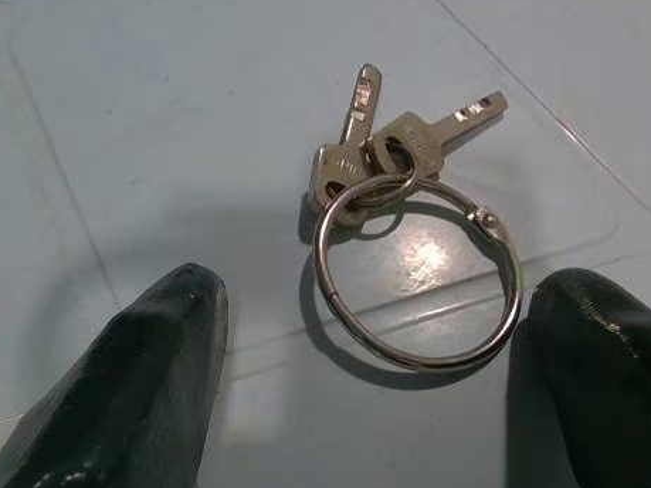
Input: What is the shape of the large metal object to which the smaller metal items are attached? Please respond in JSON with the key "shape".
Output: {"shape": "ring"}
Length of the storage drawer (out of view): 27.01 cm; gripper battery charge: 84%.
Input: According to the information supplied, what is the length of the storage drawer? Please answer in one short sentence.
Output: The storage drawer is 27.01 cm long.
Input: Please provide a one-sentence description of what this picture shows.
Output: Two small metal keys attached to a large silver-coloured ring lie on a pale, smooth surface, with two dark gripper fingers at the lower edge of the view.
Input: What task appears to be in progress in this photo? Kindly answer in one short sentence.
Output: The gripper appears to be positioned to pick up, or to have just set down, a ring of keys.
Input: Determine the distance from the keys at <407, 231> to point <499, 464>. Roughly is fine.
Output: Roughly 5 centimeters
Input: What's the range from the camera to the keys at <407, 231>? Roughly is fine.
Output: Roughly 12 centimeters
